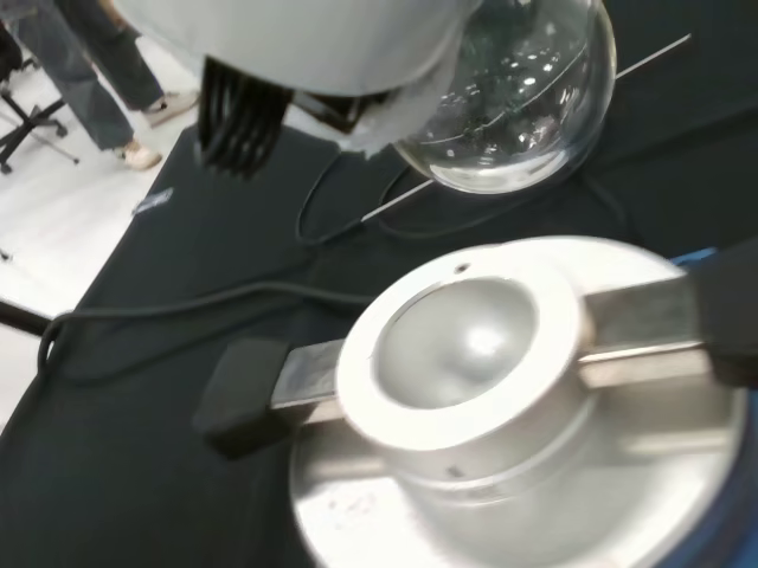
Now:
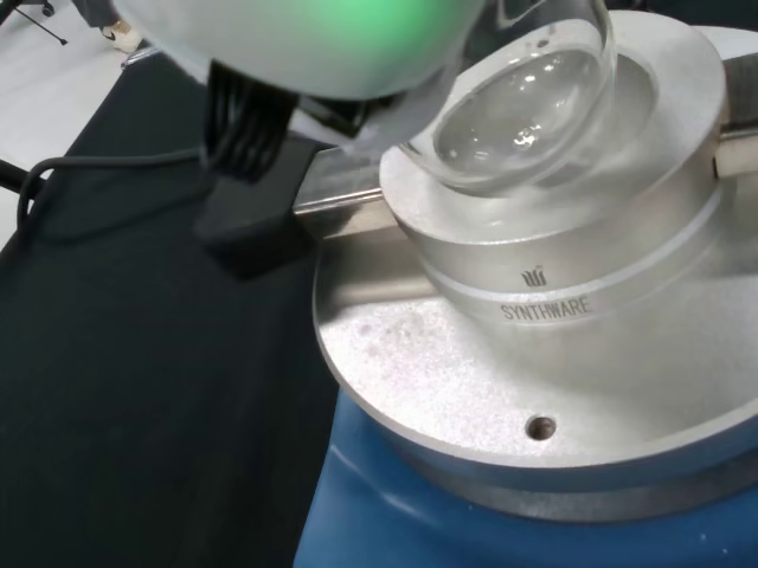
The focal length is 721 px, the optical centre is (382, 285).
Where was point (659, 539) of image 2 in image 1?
out of view
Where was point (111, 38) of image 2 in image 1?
[123, 157]
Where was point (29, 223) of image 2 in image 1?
[49, 367]
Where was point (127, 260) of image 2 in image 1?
[137, 407]
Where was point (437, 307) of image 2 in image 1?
[389, 486]
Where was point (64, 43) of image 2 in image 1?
[77, 162]
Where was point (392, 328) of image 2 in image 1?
[353, 505]
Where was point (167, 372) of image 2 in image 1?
[173, 517]
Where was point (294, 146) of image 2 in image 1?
[271, 344]
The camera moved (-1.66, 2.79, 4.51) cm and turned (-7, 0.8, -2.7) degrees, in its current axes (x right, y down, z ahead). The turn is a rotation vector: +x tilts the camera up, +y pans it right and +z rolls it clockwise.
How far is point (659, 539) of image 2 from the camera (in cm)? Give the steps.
Same point in image 1: out of view, so can't triangulate
Depth by eye ≈ 15.6 cm
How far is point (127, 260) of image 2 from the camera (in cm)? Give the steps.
Same point in image 1: (137, 407)
Lens distortion: small
With the camera's turn undone = (137, 407) rotated by (7, -0.8, 2.7) degrees = (125, 306)
Disparity in y = 306 − 260 = 46 px
Pixels from centre = 306 − 285 = 21 px
Depth = (focal length × move down − pixels from centre × move ahead) / disparity = (721 × 2.79 − 21 × 4.51) / 46 = (2011.59 − 94.71) / 46 = 1916.88 / 46 = 41.7 cm
